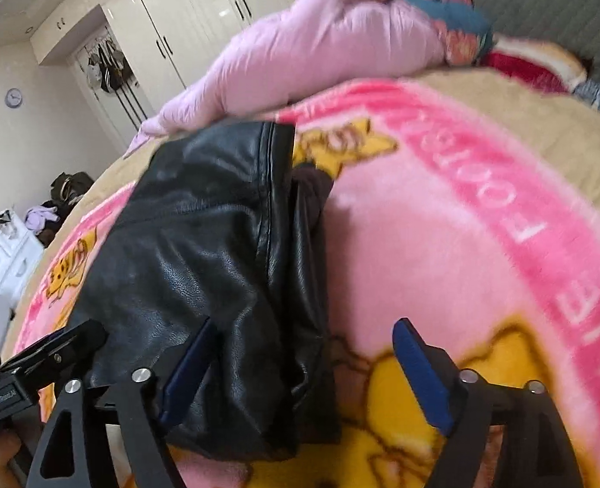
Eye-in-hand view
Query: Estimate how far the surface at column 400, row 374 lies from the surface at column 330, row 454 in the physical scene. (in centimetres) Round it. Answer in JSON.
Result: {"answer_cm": 6}
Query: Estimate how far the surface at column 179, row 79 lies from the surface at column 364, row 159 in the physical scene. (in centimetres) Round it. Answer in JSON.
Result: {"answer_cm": 253}
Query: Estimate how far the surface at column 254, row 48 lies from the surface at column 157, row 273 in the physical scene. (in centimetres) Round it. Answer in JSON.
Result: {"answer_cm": 65}
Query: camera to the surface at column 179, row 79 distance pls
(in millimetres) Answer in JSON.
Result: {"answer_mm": 1962}
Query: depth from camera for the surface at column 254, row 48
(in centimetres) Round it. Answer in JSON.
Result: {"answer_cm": 53}
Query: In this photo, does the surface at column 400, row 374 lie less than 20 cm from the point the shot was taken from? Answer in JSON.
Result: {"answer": true}
